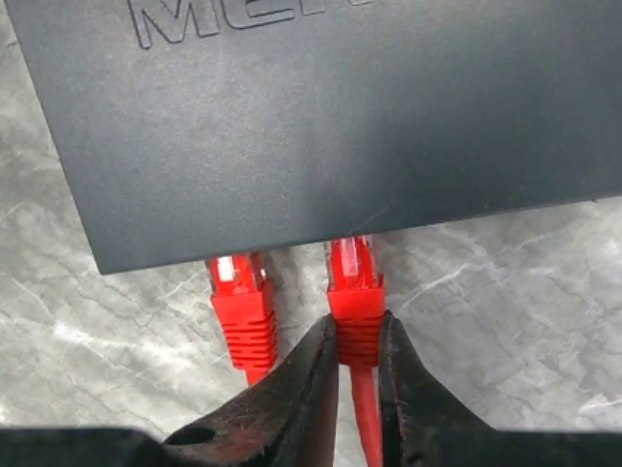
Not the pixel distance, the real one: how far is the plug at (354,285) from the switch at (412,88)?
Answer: 4.8 cm
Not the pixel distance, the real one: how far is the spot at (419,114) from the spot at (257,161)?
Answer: 3.4 cm
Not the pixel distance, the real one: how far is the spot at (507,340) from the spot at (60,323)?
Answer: 12.5 cm
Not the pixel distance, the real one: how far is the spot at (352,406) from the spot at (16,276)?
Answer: 10.1 cm
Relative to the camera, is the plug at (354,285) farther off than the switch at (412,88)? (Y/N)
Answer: Y
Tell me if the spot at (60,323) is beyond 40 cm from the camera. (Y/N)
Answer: N
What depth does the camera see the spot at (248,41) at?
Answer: 11.4 cm
